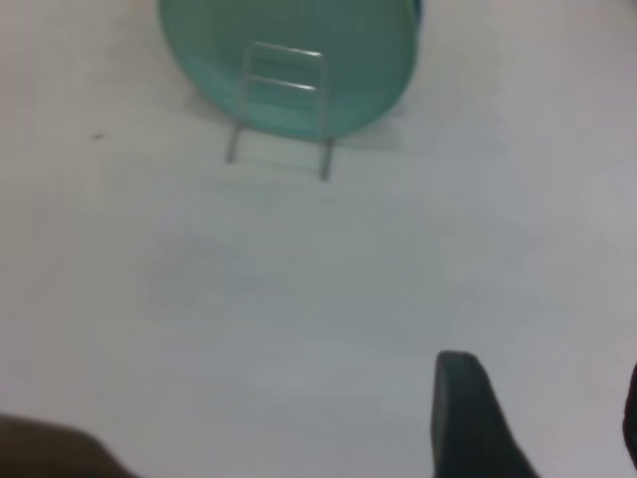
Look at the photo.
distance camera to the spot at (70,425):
41cm
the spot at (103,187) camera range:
51cm
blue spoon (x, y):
blue spoon not visible
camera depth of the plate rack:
51cm
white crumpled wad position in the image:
no white crumpled wad visible
